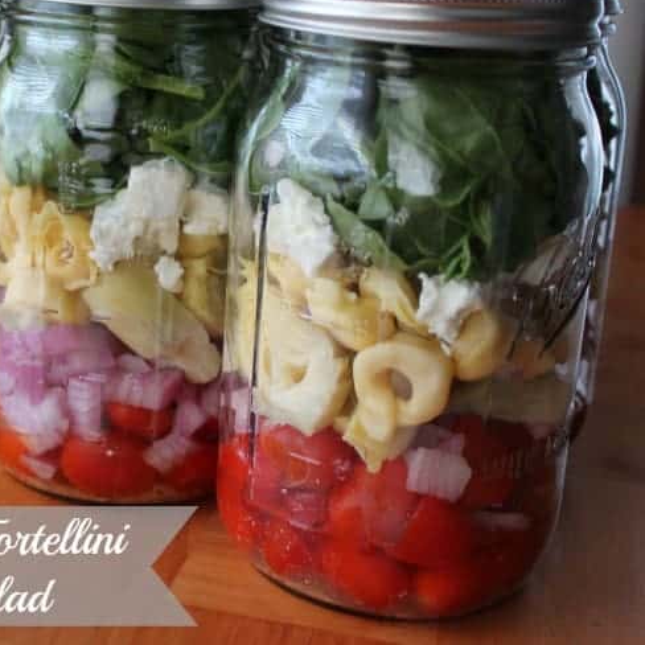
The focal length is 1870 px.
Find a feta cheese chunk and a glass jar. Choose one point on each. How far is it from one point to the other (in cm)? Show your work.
Feta cheese chunk: pixel (142, 214), depth ≈ 55.9 cm
Glass jar: pixel (407, 282), depth ≈ 50.3 cm
Offset in the image plane ≈ 7.5 cm
Depth offset = 55.9 − 50.3 = 5.6 cm
Total distance = √(offset in the image plane² + depth offset²) = √(7.5² + 5.6²) = 9.4 cm
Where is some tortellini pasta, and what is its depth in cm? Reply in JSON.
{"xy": [401, 383], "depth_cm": 51.2}
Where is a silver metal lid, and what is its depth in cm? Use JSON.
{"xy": [436, 1], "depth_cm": 48.4}
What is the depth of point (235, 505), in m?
0.559
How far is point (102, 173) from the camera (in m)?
0.562
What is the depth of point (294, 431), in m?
0.533
